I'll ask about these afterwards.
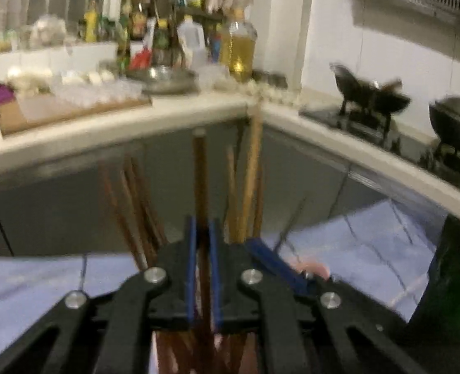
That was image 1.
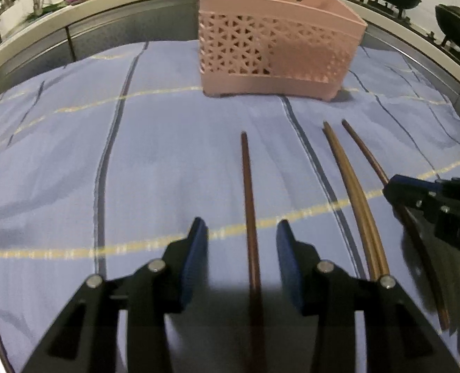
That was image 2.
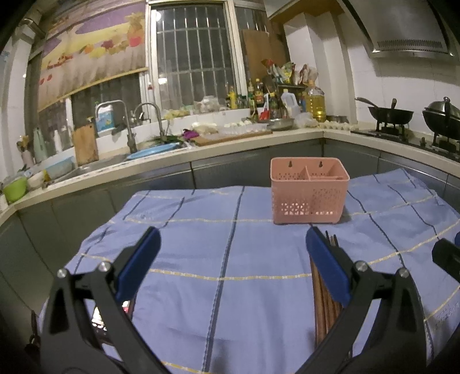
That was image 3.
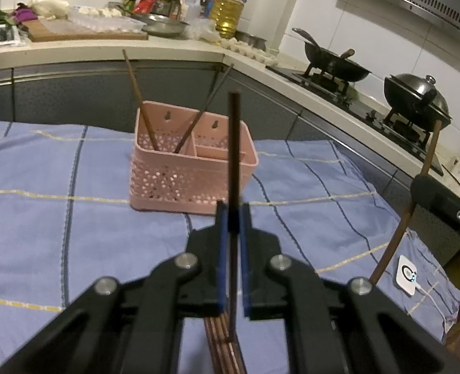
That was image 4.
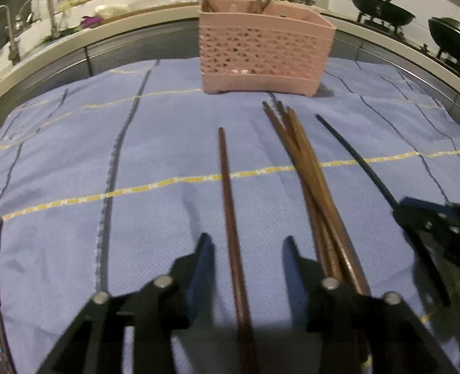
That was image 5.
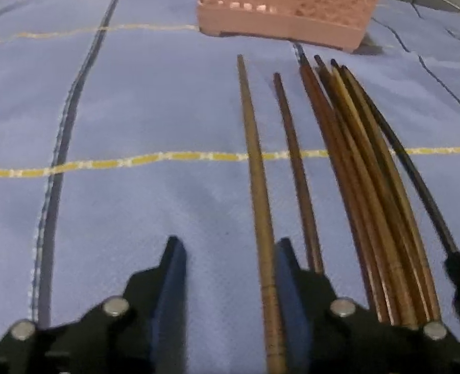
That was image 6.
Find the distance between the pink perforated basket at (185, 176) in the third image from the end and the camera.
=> 32 cm
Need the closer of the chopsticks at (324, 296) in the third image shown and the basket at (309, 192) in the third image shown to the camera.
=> the chopsticks
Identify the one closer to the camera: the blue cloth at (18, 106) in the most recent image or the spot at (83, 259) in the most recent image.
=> the spot at (83, 259) in the most recent image
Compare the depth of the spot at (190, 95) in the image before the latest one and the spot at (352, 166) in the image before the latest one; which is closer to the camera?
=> the spot at (352, 166) in the image before the latest one
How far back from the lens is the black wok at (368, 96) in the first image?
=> 68 cm
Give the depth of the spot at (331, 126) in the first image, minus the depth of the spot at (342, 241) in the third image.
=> 42 cm
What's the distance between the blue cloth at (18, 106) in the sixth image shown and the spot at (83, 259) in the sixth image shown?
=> 12 cm
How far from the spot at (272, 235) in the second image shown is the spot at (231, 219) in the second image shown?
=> 3 cm
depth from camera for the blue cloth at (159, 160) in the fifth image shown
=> 17 cm
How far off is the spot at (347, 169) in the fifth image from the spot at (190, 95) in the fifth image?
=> 19 cm
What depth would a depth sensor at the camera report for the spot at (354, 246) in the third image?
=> 26 cm
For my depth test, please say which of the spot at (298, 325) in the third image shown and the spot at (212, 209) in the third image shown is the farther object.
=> the spot at (212, 209) in the third image shown
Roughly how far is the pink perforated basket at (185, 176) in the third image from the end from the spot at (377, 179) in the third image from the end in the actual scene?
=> 65 cm
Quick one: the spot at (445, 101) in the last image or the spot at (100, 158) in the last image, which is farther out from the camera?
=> the spot at (445, 101) in the last image
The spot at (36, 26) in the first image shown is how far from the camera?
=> 56 cm
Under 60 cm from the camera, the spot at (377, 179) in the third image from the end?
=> no
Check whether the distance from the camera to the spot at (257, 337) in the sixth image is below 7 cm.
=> no
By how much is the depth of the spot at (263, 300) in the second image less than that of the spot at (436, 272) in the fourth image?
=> 34 cm
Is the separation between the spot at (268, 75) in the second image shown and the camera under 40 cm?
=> yes
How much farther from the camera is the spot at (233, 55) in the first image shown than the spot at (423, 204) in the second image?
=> 80 cm
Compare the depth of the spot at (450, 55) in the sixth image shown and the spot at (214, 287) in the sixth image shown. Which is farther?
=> the spot at (450, 55) in the sixth image shown
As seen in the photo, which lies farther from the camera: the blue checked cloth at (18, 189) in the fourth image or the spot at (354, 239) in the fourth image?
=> the spot at (354, 239) in the fourth image
